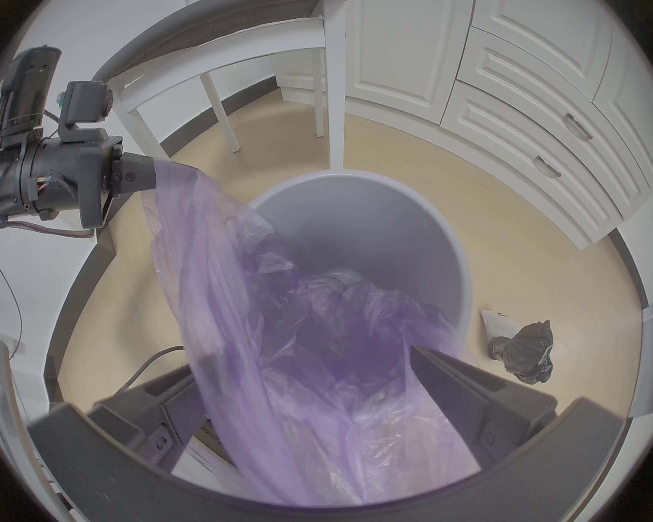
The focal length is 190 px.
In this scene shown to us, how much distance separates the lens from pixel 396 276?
24.9 cm

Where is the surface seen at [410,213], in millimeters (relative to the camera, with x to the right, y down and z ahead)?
(89, -50, 185)

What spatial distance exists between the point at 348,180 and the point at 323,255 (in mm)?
146

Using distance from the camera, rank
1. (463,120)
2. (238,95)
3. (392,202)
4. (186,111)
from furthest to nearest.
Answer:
(238,95), (186,111), (463,120), (392,202)

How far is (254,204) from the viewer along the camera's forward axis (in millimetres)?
179

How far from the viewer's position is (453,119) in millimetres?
459

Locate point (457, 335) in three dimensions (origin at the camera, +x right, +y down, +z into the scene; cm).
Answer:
(9.8, 5.6, 11.8)

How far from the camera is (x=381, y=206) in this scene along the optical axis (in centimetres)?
20.4

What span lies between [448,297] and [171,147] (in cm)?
115.1

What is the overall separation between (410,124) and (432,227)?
0.681 metres

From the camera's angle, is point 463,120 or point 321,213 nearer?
point 321,213

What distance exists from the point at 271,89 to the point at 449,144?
1053 mm

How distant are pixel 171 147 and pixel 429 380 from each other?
1.155 metres

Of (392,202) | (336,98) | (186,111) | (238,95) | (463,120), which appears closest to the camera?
(392,202)

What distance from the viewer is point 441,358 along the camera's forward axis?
0.071 meters

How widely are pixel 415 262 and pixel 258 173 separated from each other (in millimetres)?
544

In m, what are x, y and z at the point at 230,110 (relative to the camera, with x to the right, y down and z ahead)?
(-0.516, -0.817, 0.763)

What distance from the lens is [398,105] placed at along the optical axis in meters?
0.539

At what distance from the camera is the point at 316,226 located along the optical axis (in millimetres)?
251

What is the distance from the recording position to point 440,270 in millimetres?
166

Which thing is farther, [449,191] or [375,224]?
[449,191]

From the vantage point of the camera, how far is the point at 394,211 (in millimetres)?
198

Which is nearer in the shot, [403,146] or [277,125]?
[403,146]
